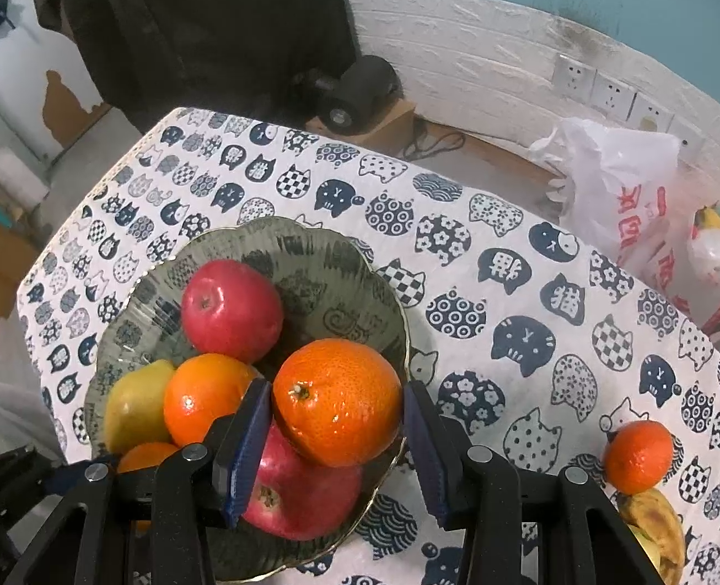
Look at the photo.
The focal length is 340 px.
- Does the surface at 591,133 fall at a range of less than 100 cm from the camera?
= yes
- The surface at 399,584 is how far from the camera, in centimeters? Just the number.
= 13.6
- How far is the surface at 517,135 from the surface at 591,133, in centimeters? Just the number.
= 25.7
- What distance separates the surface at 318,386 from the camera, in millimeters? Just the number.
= 105
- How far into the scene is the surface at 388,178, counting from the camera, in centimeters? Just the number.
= 26.9
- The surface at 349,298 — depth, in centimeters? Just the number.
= 24.5
